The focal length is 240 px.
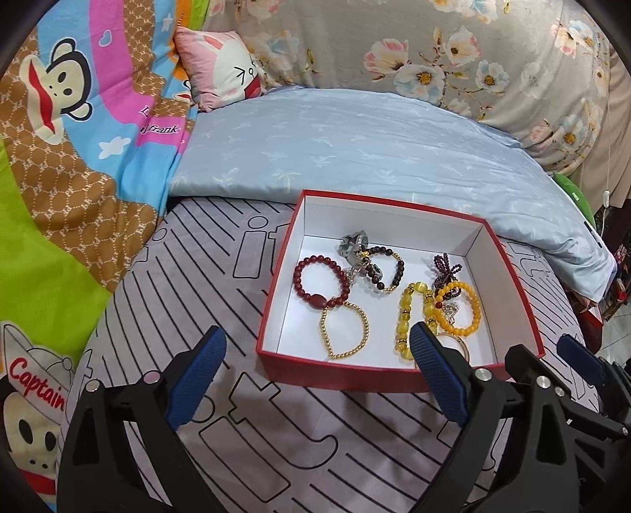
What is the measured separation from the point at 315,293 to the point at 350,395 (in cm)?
10.4

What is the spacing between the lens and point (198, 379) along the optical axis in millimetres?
79

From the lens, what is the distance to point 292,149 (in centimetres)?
39.1

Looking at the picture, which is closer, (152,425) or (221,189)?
(152,425)

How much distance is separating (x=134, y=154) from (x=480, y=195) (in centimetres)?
61.7

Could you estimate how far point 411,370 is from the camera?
122 mm

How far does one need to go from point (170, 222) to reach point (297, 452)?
31.9 cm

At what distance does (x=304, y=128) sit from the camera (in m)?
0.484

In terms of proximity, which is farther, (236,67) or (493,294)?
(236,67)

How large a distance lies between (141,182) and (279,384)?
347mm

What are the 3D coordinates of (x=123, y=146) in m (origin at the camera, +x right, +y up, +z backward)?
(-0.324, 0.184, -0.281)

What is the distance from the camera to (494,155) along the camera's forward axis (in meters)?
0.586

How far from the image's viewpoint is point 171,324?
0.197 meters

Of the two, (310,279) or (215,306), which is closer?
(215,306)

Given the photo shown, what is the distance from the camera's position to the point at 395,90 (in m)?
0.816

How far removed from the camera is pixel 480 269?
247mm

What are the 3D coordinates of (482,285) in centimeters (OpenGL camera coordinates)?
(19.9, -3.5, -23.8)

